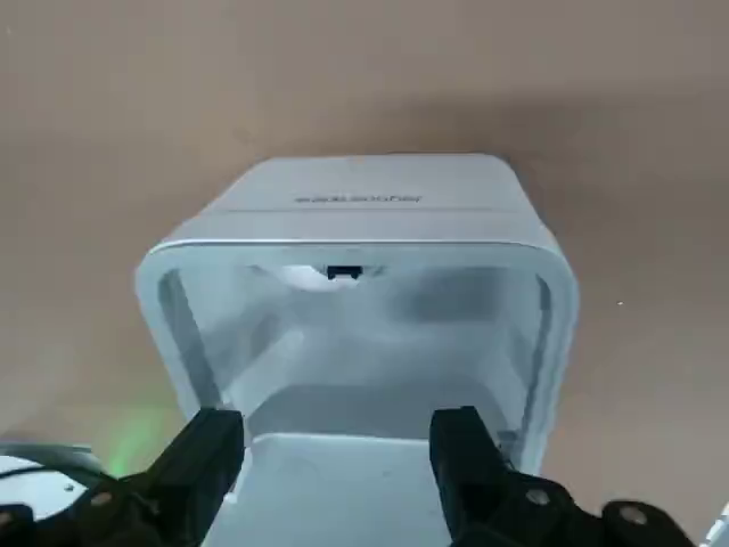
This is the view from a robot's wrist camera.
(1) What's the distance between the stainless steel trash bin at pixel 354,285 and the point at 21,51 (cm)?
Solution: Approx. 21.8 centimetres
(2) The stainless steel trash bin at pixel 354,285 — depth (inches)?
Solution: Approx. 10.5 inches
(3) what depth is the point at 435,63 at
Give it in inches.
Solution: Approx. 8.4 inches
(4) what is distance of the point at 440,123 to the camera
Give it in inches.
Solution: Approx. 8.9 inches
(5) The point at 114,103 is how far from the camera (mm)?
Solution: Approx. 241 millimetres
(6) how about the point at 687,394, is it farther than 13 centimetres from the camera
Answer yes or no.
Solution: Yes
